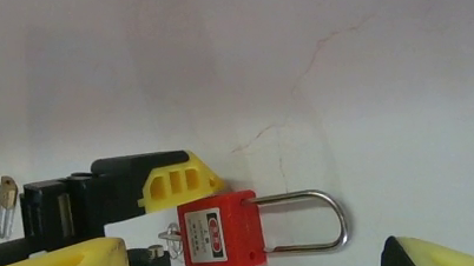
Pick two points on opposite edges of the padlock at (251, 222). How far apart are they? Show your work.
Real span ≈ 3.8 cm
Edge pixels: (245, 191), (260, 264)
Span in pixels = √((260 - 245)² + (264 - 191)²) = 75 px
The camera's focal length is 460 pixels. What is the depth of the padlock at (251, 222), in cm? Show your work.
Depth = focal length · real span / span in pixels = 460 · 3.8 / 75 = 23.3 cm
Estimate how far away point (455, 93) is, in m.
0.17
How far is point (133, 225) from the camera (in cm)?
33.6
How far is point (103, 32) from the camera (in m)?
0.37
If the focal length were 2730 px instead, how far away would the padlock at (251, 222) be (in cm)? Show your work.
Depth = focal length · real span / span in pixels = 2730 · 3.8 / 75 = 138.3 cm
